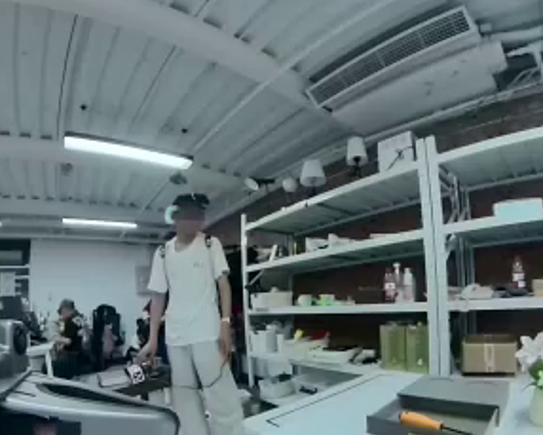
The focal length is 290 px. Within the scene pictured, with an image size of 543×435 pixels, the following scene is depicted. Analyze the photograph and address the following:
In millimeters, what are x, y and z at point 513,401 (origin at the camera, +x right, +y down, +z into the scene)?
(552, 405, 412)

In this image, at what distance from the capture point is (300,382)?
185.8cm

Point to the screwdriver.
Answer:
[416,420]

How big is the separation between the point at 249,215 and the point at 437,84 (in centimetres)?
298.7

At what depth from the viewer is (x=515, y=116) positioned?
169.6cm

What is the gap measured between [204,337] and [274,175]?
2.777 m

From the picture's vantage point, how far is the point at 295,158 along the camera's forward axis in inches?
150.35

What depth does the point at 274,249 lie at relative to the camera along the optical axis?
9.045ft

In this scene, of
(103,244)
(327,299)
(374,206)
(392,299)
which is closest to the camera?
(392,299)

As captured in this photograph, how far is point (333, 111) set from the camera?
2366 mm

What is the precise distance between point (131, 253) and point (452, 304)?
6.418 m

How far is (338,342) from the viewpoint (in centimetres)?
253.3

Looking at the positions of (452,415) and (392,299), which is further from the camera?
(392,299)

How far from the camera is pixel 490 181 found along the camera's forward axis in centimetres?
169.7

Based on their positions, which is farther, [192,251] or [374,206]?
[374,206]

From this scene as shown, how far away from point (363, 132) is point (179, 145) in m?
2.063

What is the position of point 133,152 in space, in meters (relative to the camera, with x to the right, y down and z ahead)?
(-1.278, -0.629, 2.797)

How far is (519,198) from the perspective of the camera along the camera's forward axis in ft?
5.045
